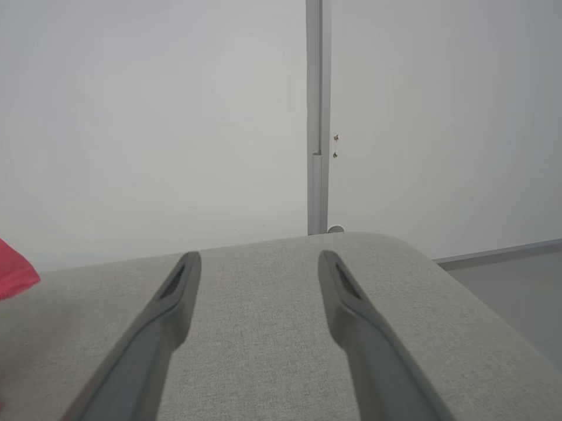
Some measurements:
- Give the pixel coordinates of a pale wall. Answer None if you can't see it.
- 113,117
- How far does the surface at 396,74 lie from the point of view of this shot?
- It's roughly 66 centimetres from the lens.
